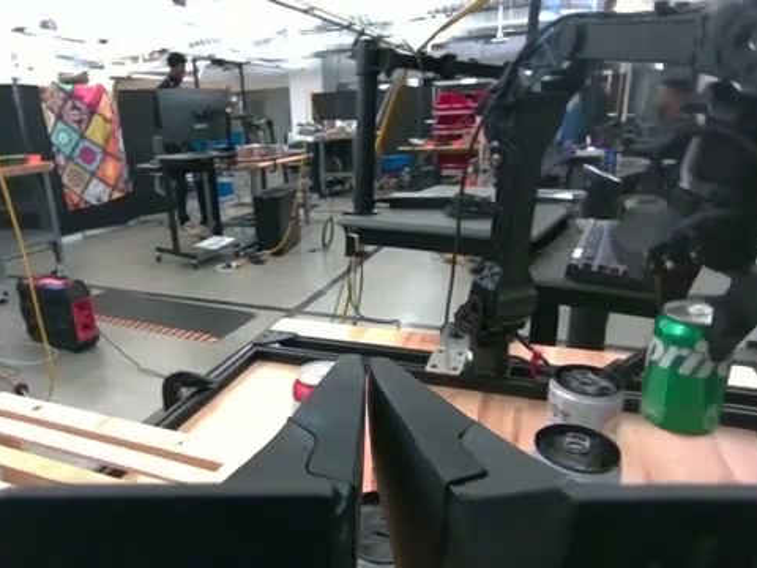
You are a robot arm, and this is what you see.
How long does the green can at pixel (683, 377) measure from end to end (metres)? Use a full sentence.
The span of the green can at pixel (683, 377) along its longest direction is 0.127 m.
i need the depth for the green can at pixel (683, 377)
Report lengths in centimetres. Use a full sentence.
The distance between the lens and the green can at pixel (683, 377) is 46.5 cm.
